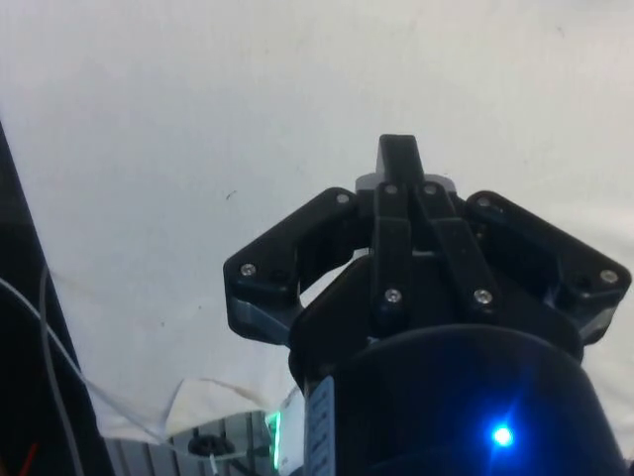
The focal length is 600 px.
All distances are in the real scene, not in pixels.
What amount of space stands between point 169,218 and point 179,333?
0.581 ft

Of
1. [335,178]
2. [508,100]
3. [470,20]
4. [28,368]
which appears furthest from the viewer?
[28,368]

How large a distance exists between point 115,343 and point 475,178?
489 millimetres

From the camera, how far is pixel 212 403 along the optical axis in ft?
2.757

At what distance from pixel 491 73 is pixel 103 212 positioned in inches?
16.60

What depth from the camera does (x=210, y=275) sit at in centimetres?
70.6

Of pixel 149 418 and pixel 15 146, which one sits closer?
pixel 15 146

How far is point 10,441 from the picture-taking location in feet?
3.420

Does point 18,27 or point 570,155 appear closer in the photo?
point 18,27

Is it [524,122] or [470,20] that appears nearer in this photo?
[470,20]

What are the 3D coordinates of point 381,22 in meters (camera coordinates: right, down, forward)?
(0.055, -0.197, 0.529)

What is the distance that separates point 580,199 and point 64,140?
528 millimetres

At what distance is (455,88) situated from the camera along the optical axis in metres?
0.564

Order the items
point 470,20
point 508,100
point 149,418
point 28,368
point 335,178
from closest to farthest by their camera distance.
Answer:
1. point 470,20
2. point 508,100
3. point 335,178
4. point 149,418
5. point 28,368

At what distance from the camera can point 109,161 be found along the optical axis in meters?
0.616

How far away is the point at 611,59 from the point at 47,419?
3.340 ft

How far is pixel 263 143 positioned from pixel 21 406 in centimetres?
73.1

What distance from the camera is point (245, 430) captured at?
2.882ft

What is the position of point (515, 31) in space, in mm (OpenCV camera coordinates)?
(172, -190, 531)

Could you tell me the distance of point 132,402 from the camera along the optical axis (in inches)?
33.41

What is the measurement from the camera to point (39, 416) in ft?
3.474

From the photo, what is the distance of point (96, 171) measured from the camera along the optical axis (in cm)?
62.4

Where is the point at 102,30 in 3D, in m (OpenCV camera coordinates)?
(-0.191, -0.193, 0.538)
